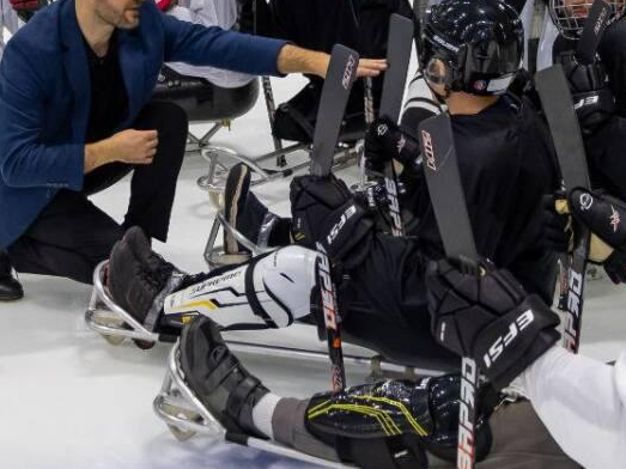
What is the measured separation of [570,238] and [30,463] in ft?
4.11

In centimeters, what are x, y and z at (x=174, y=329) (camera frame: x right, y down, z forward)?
(-36, 24, 293)

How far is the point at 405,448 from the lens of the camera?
7.29 feet

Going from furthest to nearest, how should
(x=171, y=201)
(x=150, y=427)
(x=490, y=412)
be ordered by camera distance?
(x=171, y=201) → (x=150, y=427) → (x=490, y=412)

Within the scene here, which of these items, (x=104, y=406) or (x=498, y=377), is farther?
(x=104, y=406)

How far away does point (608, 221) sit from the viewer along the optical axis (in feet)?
6.94

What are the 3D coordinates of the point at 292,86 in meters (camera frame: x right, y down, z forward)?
(-0.10, -0.73, 5.69)

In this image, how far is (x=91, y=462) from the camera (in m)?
2.49

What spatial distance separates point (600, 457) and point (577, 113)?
146 cm

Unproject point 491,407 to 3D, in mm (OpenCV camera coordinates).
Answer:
(323, 316, 2180)

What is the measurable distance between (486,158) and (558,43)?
1.04 meters

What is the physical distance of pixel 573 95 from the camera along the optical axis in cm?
302

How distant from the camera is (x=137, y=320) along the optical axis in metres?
2.90

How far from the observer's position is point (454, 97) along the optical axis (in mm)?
2453

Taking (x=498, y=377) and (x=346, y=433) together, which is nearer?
(x=498, y=377)

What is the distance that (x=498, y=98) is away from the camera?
8.40 ft

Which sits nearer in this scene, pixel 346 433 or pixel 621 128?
pixel 346 433

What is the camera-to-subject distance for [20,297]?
3331mm

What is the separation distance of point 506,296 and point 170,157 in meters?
1.73

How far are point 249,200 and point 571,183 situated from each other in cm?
139

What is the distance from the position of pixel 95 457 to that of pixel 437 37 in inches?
45.9

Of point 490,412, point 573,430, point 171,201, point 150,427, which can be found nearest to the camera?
point 573,430

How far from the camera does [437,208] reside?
1760 millimetres
